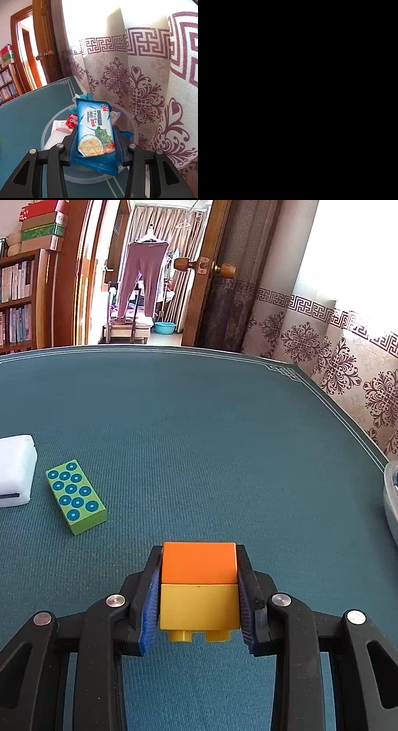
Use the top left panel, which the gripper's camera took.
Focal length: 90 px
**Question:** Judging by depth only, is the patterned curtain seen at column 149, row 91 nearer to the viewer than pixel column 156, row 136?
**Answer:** No.

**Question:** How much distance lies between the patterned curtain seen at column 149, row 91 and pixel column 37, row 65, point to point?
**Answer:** 2981mm.

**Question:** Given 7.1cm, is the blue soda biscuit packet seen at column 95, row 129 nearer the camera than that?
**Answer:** No.

